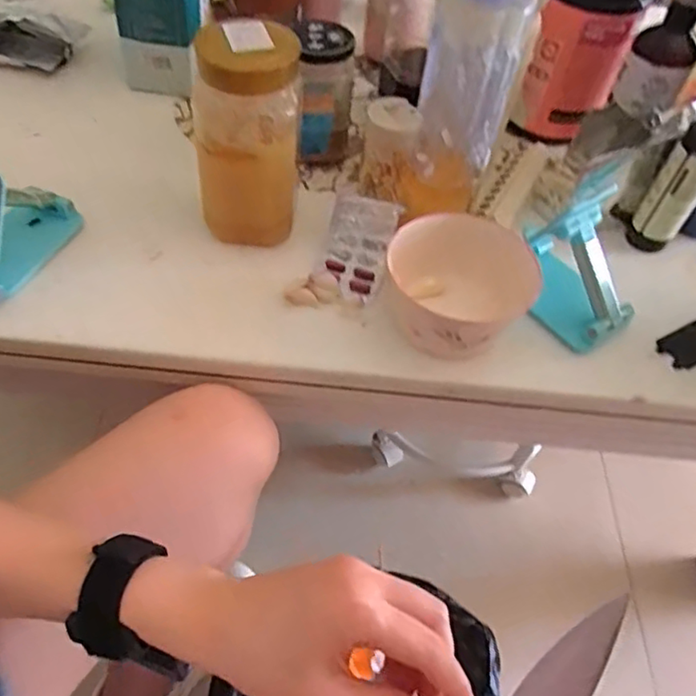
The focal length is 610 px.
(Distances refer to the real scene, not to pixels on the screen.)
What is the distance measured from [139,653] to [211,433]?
0.156 metres

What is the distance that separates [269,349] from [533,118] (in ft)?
1.297

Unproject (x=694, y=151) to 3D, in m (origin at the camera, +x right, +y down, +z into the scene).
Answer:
(0.271, -0.153, 0.509)

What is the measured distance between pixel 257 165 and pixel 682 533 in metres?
0.819

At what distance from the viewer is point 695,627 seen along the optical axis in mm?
850

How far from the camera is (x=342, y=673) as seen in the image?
26.8cm

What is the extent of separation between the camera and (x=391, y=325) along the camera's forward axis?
1.597ft

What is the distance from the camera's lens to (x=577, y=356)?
49.3 cm

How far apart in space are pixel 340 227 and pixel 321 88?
14.2 centimetres

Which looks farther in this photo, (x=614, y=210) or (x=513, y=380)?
(x=614, y=210)

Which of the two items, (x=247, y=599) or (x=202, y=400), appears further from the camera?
(x=202, y=400)

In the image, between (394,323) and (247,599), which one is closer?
(247,599)

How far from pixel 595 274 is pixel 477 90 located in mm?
165

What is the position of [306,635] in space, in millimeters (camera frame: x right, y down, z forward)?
(-18, 125, 257)

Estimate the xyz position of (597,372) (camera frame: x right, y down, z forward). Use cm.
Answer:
(19.2, 2.0, 48.6)

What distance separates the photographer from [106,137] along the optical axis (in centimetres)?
61.8

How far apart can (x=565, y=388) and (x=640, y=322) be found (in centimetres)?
10.3

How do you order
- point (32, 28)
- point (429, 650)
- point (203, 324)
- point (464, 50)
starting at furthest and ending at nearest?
1. point (32, 28)
2. point (203, 324)
3. point (464, 50)
4. point (429, 650)

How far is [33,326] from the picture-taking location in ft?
1.477

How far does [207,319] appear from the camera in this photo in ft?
1.558

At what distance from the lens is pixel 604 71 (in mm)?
616

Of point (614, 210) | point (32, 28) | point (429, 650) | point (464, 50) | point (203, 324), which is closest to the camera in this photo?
point (429, 650)

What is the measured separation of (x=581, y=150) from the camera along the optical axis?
23.19 inches
